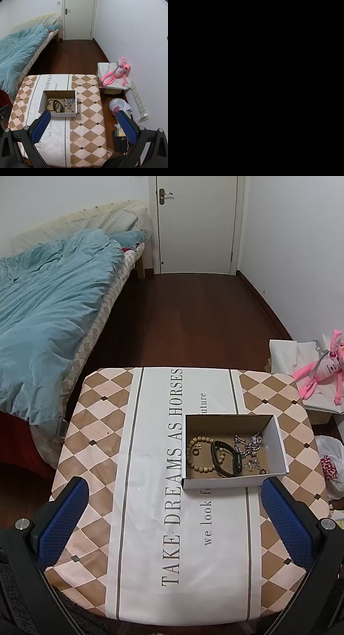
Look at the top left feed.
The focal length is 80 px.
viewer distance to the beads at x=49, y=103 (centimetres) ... 40.7
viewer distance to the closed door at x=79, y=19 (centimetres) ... 169.8
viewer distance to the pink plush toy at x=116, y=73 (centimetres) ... 88.4
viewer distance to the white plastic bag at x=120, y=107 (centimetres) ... 70.8
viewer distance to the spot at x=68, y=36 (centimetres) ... 211.2
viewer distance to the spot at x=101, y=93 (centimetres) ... 100.4
